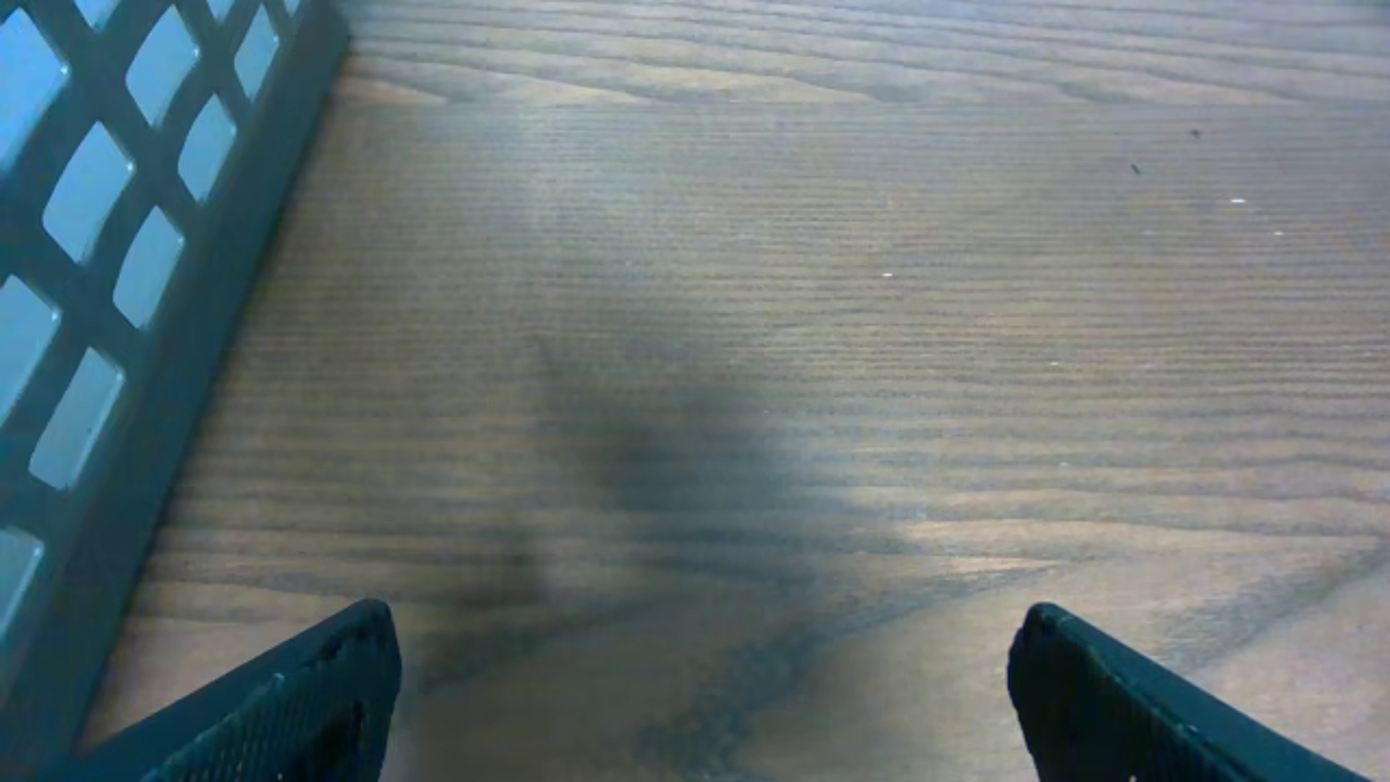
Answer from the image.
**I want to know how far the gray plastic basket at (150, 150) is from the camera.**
14.5 cm

